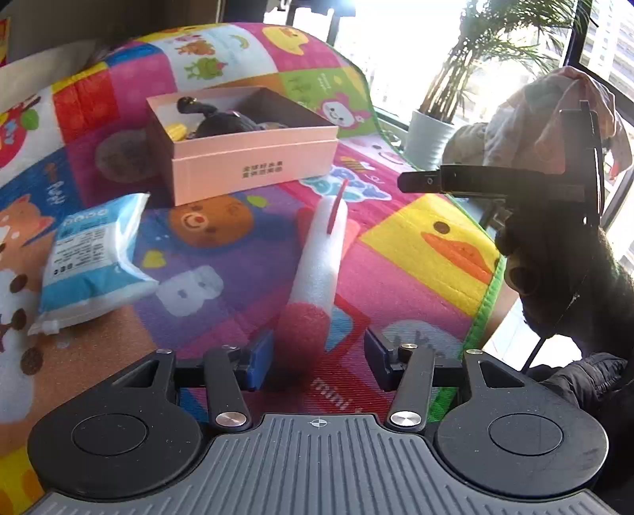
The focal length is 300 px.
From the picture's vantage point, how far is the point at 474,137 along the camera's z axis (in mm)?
900

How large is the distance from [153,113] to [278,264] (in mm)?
240

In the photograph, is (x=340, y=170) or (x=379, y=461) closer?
(x=379, y=461)

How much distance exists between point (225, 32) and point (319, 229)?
0.50 meters

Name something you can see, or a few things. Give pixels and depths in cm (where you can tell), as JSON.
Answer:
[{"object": "white foam roll", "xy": [317, 262], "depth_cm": 19.7}, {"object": "cartoon play mat", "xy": [396, 262], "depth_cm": 26.6}, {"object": "dark plush toy", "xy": [222, 125], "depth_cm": 27.5}, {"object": "pink cardboard box", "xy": [254, 166], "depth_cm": 29.3}, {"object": "dark glove", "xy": [563, 269]}]

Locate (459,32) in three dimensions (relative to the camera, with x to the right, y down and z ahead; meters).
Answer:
(0.821, -1.332, 1.188)

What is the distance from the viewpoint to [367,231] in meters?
0.29

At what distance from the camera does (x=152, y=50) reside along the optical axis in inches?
13.41

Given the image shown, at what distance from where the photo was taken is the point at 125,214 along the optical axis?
0.587ft

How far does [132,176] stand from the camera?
0.962ft

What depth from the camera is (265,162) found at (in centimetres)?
29.8

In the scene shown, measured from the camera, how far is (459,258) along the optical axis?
29.1 cm

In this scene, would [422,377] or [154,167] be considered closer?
[422,377]

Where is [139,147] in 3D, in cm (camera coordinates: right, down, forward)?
(-25.5, -16.3, 34.4)

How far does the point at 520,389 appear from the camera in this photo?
6.1cm

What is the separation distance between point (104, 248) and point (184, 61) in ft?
1.29

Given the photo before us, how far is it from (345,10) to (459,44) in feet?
2.30

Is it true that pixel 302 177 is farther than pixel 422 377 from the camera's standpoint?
Yes
